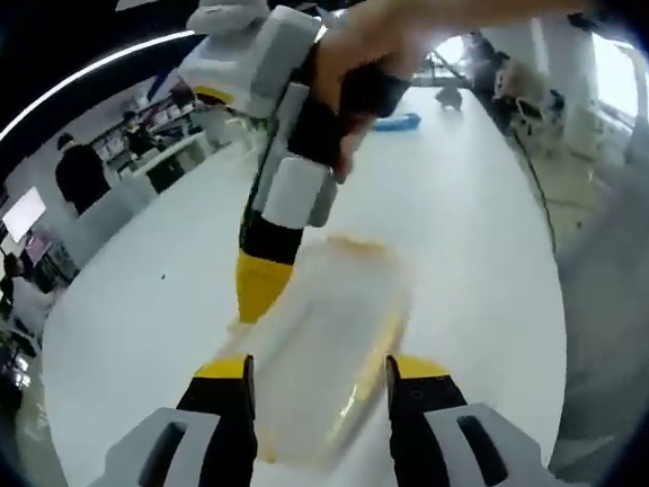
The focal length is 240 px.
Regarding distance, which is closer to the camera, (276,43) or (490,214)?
(276,43)

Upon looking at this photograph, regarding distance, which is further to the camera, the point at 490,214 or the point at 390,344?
the point at 490,214

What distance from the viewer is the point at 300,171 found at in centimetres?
9.8

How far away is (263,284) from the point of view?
118 millimetres

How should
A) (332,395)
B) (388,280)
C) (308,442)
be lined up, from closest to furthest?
(308,442)
(332,395)
(388,280)

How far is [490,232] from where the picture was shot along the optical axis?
0.26 meters

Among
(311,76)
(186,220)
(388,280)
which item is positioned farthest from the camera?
(186,220)

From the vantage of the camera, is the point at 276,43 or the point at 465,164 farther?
the point at 465,164

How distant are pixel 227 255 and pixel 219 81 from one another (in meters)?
0.30

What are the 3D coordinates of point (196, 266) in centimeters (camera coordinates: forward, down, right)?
(36.1, 3.8, -21.4)

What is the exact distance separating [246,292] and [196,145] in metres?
3.00

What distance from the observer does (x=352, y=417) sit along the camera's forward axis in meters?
0.15

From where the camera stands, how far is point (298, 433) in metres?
0.15

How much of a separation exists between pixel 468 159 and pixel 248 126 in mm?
710

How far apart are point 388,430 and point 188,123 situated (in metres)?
4.65

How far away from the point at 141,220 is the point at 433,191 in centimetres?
88.9

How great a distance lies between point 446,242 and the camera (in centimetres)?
27.0

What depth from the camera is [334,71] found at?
9.9 cm

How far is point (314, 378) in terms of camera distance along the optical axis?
190 mm

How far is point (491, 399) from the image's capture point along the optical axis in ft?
0.42

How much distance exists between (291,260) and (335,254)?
191mm

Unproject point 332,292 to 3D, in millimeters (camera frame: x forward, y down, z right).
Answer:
(261, 54, 9)

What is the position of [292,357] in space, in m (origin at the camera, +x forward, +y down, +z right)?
(0.210, 0.109, -0.030)
